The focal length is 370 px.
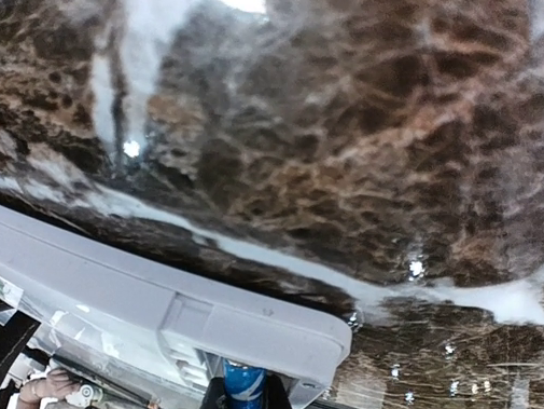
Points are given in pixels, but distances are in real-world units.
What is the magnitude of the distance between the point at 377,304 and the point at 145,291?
0.147 feet

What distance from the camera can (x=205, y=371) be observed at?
8.5cm

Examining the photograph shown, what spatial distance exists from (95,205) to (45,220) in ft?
0.088

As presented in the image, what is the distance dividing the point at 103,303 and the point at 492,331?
0.079m

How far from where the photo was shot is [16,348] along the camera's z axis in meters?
0.112

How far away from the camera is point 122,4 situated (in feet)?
0.104

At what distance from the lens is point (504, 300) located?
0.053m

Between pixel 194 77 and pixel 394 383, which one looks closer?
pixel 194 77

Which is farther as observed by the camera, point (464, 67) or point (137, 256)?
point (137, 256)

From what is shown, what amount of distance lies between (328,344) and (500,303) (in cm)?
3.3

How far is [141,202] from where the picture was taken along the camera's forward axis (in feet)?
0.195

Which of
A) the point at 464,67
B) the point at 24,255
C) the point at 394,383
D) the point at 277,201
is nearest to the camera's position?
the point at 464,67

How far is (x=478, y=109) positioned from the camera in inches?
1.22

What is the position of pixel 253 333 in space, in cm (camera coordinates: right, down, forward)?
(-0.3, 2.4, 6.6)

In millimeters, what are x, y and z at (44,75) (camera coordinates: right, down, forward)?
(-31, -18, 42)

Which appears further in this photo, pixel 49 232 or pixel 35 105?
pixel 49 232

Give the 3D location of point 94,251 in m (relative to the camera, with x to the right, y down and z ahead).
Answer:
(-0.038, 0.010, 0.072)

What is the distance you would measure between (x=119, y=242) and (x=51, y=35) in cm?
4.8

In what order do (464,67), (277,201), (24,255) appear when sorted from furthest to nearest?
(24,255) > (277,201) > (464,67)

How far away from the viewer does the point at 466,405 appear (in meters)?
0.109

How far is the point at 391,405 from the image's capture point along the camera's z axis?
0.126 m

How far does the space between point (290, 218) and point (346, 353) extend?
0.034 m

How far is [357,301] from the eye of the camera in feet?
0.215
